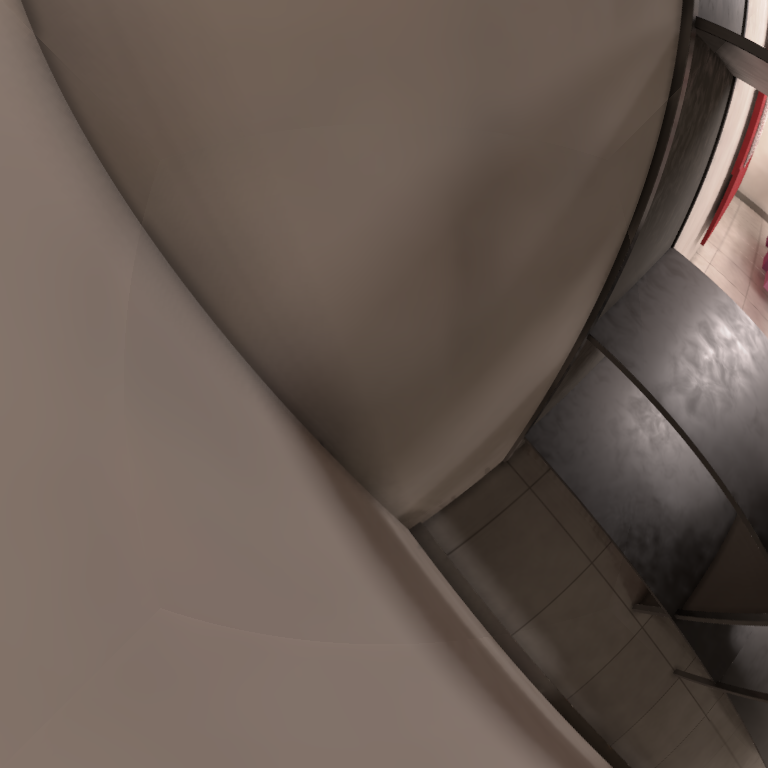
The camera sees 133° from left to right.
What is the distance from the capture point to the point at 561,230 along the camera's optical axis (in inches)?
8.60

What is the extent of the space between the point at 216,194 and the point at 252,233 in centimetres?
2.0

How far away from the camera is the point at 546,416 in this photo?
96.9cm

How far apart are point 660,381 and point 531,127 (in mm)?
524

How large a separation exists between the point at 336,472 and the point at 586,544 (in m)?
1.220

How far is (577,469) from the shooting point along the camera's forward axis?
87.0 cm

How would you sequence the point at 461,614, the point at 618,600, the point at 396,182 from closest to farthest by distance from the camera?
the point at 396,182 → the point at 461,614 → the point at 618,600

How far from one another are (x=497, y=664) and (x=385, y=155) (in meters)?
0.414

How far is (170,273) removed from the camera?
0.084 meters

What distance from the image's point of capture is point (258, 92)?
6.4cm

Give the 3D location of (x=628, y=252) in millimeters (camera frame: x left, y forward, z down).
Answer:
(-328, 335, -176)

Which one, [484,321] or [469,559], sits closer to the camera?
[484,321]

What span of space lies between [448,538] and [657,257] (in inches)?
42.54

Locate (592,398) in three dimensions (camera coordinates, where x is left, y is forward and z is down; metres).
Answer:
(-0.706, 0.969, 0.049)

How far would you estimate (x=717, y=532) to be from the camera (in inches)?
25.16

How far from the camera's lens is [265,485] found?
0.211ft

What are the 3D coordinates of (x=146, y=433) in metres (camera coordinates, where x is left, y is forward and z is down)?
(0.028, 0.032, 0.006)

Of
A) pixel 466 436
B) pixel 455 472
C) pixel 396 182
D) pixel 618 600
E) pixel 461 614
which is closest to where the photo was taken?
pixel 396 182

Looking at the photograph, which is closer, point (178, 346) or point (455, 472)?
point (178, 346)

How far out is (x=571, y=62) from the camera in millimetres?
97

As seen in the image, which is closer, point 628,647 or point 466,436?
point 466,436

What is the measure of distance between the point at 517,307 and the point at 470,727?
28.5 cm

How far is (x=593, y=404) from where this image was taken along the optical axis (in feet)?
3.146
